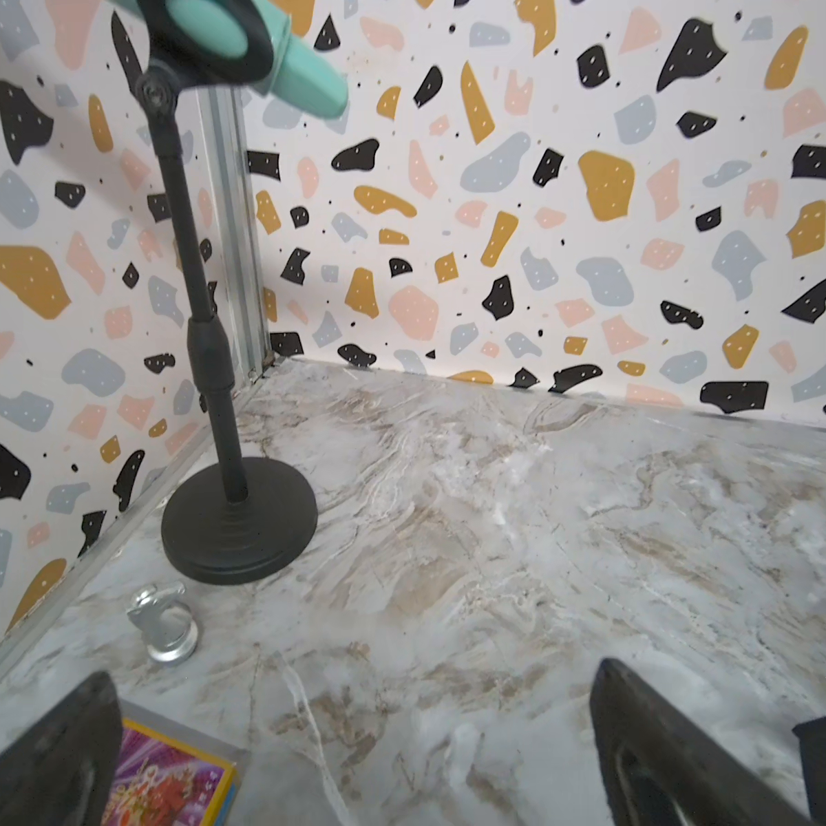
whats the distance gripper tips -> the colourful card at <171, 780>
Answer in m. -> 0.175
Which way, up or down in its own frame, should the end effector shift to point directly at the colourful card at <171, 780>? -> down
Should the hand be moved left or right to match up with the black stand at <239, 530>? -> left
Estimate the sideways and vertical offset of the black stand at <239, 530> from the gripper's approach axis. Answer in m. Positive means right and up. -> -0.074, -0.118
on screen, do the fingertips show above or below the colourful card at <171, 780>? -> above
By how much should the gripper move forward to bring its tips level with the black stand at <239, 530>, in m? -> 0.199
